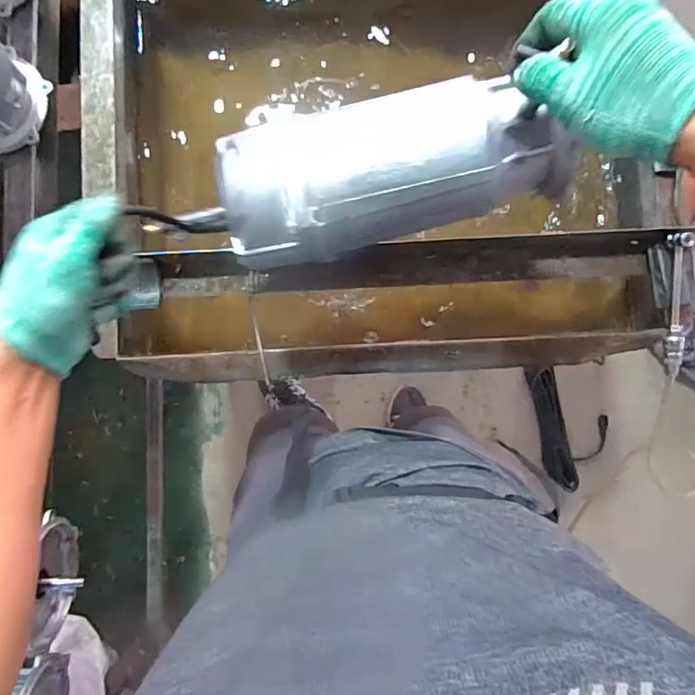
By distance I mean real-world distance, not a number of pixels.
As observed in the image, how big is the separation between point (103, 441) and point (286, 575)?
129.4 cm

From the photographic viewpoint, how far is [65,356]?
36.5 centimetres

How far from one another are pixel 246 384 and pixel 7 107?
3.050 feet

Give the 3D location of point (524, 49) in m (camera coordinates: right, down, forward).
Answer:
(0.122, -0.206, 0.333)

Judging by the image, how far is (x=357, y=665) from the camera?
0.263 meters

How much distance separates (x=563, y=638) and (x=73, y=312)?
13.87 inches

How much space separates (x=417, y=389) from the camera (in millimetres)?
1437

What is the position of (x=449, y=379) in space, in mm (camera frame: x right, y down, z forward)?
(298, 88, 1485)

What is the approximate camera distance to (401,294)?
0.696 meters

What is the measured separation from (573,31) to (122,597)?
160.9 centimetres

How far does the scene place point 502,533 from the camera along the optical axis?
1.237 ft

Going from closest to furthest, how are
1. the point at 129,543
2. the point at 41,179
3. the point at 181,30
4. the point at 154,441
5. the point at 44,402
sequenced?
the point at 44,402 < the point at 41,179 < the point at 181,30 < the point at 154,441 < the point at 129,543

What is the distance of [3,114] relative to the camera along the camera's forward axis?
0.559 m

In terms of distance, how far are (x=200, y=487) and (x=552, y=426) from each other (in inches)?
39.95

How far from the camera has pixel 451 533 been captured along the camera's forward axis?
37.0 centimetres

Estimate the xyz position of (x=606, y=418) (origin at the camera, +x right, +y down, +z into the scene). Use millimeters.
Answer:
(759, 204, 1511)

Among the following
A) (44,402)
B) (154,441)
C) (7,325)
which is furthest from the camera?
(154,441)

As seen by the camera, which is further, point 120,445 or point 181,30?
point 120,445

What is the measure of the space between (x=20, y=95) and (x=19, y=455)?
472mm

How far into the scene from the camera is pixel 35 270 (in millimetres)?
328

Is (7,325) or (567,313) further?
(567,313)

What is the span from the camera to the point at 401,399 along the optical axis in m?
1.438

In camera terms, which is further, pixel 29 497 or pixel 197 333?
pixel 197 333
